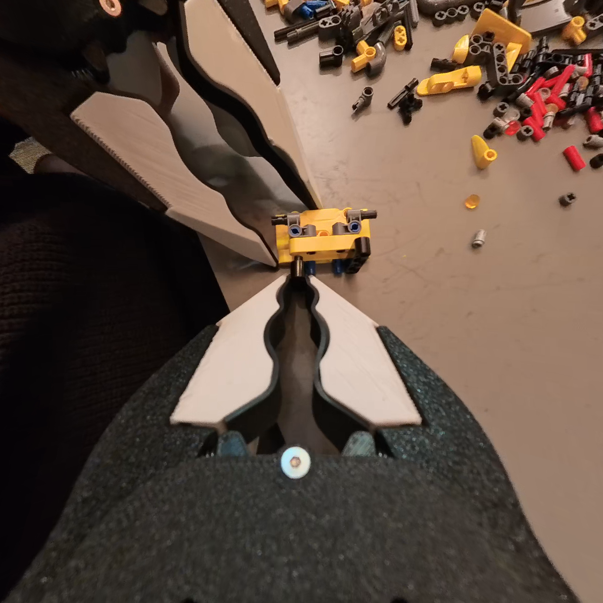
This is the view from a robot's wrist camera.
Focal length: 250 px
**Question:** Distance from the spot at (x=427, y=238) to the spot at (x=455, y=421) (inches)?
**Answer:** around 4.9 inches

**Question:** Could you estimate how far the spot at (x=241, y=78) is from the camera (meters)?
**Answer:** around 0.110 meters

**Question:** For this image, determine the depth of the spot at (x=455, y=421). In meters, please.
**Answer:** around 0.064 meters

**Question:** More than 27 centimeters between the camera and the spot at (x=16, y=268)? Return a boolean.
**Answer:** false

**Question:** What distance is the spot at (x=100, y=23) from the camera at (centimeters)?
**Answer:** around 8.5 centimeters

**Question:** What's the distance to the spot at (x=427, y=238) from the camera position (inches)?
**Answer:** around 6.2 inches

